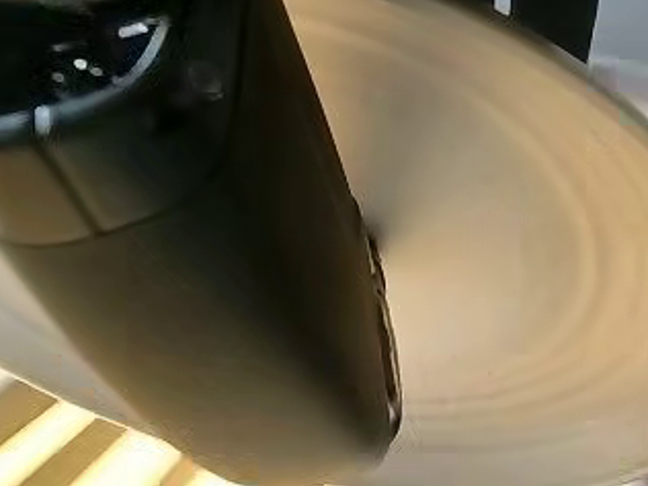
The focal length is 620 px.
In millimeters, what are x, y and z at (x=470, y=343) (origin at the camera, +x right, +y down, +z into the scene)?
(37, 25, 154)

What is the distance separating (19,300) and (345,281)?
0.465 ft

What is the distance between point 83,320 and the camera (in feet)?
0.247

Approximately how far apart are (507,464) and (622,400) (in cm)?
4.6

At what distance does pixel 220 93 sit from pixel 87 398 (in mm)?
190

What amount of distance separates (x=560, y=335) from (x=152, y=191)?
11.0cm

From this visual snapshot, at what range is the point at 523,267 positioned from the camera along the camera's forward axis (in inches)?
4.96

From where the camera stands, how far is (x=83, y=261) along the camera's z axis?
66 mm

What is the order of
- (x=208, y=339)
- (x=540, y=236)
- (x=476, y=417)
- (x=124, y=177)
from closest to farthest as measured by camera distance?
1. (x=124, y=177)
2. (x=208, y=339)
3. (x=540, y=236)
4. (x=476, y=417)

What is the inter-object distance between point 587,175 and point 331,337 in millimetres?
52

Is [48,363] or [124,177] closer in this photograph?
[124,177]

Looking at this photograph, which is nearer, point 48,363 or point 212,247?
point 212,247

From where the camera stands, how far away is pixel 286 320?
0.082 m

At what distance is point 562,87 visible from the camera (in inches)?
3.46

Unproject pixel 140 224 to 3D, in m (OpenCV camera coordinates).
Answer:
(-0.018, -0.002, 0.062)

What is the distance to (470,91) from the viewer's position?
96mm

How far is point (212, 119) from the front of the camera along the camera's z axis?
0.056m

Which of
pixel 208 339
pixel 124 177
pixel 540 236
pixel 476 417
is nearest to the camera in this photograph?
pixel 124 177

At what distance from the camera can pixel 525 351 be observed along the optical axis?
0.149 meters

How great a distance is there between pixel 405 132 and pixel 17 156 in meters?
0.066

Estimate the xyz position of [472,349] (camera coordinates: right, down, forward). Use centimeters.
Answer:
(3.8, 2.7, 15.6)

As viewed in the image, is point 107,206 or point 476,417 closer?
point 107,206

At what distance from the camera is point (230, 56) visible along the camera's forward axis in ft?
0.182
